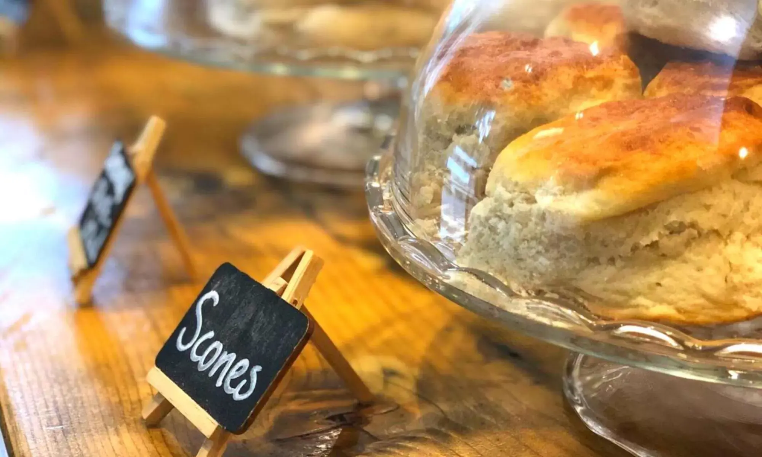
The physical length of the golden brown scone at pixel [505, 103] comes to roughly 99 mm.
The physical length of the mini chalkboard sign at pixel [115, 206] comes to roughly 105 mm.
The estimated width of the mini chalkboard sign at pixel [115, 206] is 59 mm.
The camera sees the wooden easel stand at pixel [162, 204] at a depth of 636 mm.
In reality, the wooden easel stand at pixel [162, 204] is 68 mm wide.
The overall length of the wooden easel stand at pixel [162, 204] works out to 105 mm.
In reality, the black chalkboard surface at pixel [234, 345] is 57 mm wide.
The distance separating the wooden easel stand at pixel [162, 204] and the mini chalkboard sign at pixel [115, 206] is roughly 34 mm.
